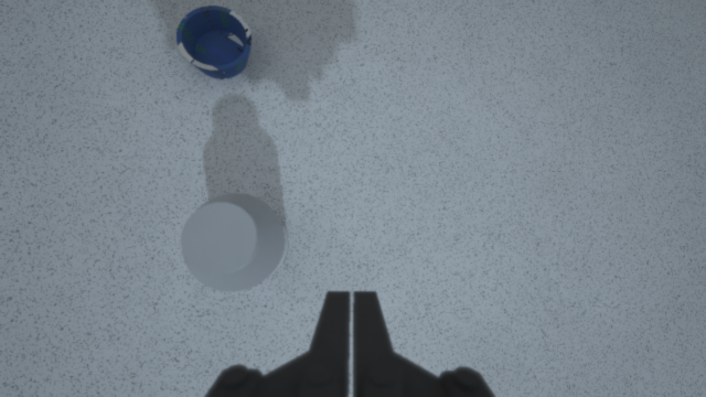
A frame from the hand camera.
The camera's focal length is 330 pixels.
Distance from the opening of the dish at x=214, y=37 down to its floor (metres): 0.017 m
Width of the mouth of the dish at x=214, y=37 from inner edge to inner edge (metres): 0.045 m
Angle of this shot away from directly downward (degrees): 14°
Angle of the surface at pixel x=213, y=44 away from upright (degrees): 90°
